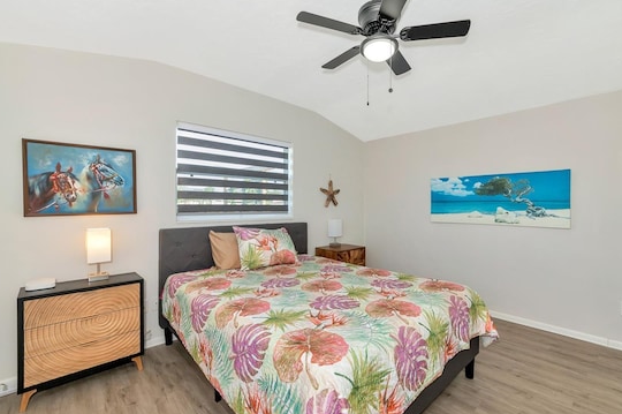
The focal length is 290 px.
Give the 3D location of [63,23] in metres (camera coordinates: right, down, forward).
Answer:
(-1.74, -1.30, 2.29)

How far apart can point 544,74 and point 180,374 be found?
166 inches

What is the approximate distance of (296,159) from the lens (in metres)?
4.06

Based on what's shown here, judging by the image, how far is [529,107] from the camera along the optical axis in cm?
312

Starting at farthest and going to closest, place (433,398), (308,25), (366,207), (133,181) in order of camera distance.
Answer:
(366,207) → (133,181) → (308,25) → (433,398)

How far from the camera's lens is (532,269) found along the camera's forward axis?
3.09 metres

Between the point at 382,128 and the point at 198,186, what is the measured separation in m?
2.72

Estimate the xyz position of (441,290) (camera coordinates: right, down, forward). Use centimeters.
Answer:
(98, 62, 209)

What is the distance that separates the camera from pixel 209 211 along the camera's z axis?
341 centimetres

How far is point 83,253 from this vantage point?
2625 millimetres

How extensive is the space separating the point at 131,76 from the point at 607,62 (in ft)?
13.9

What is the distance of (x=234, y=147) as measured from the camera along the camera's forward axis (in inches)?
142

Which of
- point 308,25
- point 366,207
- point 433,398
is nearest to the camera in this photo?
point 433,398

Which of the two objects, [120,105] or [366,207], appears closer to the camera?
[120,105]

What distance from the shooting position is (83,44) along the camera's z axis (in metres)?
2.56

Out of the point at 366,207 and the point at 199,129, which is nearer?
the point at 199,129

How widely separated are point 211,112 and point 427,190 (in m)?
2.93

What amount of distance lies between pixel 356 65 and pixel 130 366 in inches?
137

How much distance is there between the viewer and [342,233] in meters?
4.64

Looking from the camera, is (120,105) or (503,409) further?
(120,105)

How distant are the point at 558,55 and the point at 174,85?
141 inches

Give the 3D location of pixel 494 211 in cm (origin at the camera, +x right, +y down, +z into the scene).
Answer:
(221, 6, 337)

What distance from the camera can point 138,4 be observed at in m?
2.14
